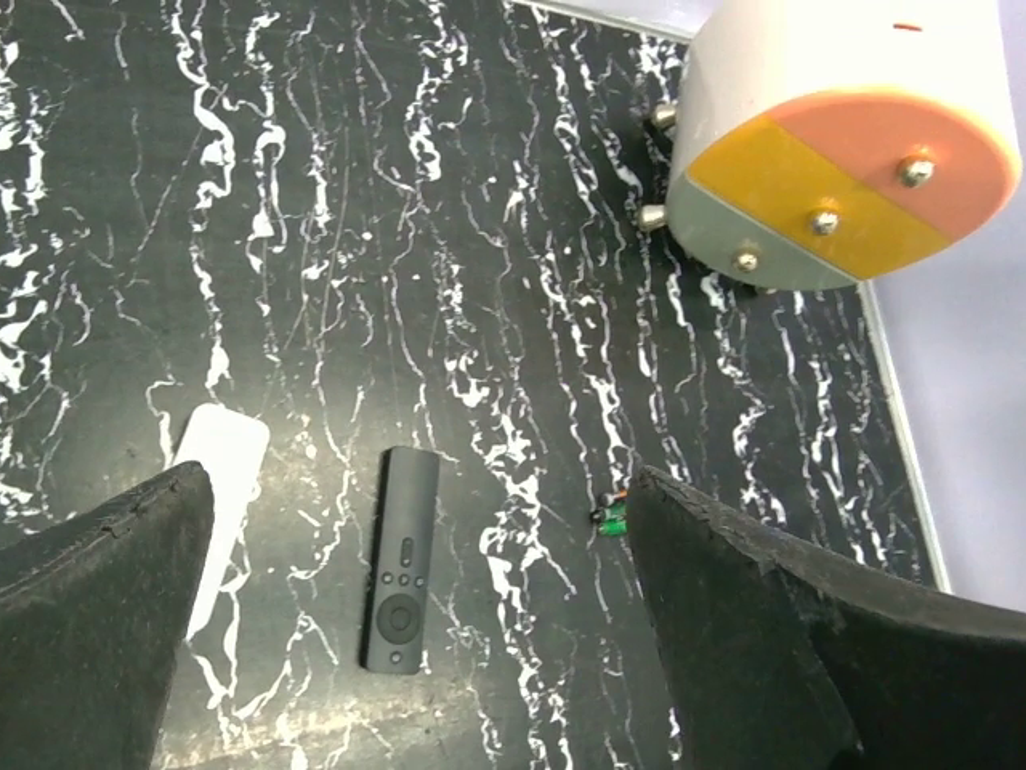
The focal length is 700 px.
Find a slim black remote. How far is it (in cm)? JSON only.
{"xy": [391, 656], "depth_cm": 45.3}
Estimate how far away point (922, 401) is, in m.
0.790
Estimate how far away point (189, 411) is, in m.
0.446
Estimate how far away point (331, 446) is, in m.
0.481
